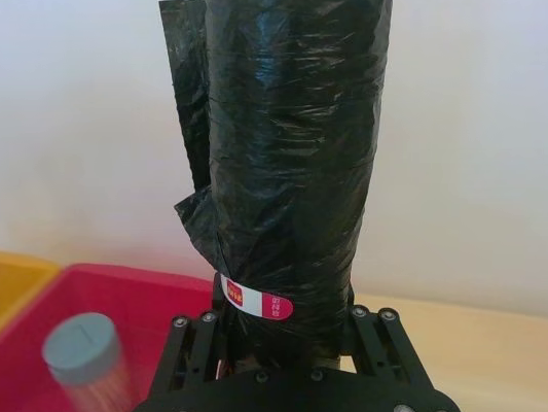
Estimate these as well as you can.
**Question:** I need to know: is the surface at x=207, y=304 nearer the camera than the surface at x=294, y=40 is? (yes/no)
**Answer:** no

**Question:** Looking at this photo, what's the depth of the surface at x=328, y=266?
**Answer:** 113 millimetres

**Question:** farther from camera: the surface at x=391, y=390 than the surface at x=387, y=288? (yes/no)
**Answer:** no

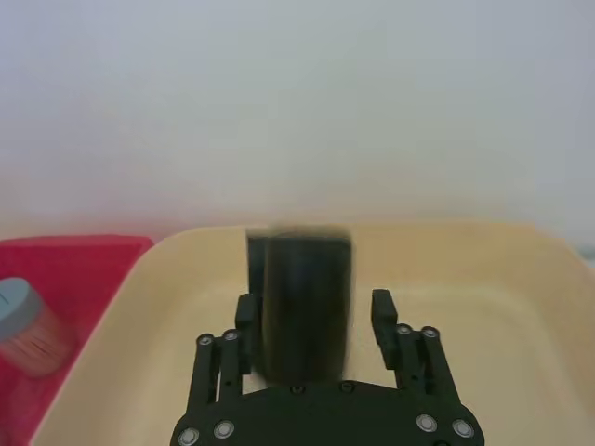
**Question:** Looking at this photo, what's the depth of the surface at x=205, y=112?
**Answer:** 324 millimetres

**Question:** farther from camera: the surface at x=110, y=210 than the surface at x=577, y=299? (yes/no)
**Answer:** yes

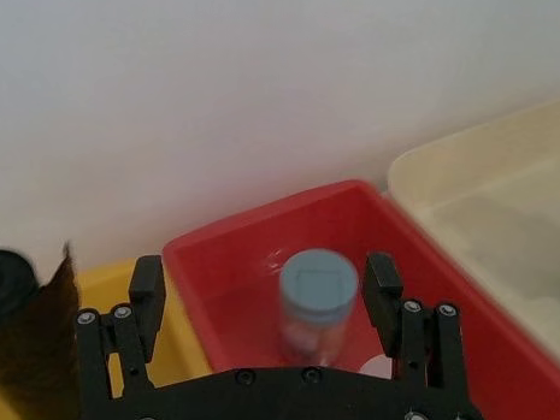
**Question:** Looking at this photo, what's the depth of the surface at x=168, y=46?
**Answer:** 317 millimetres

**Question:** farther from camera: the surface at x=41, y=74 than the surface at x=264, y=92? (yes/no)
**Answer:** no

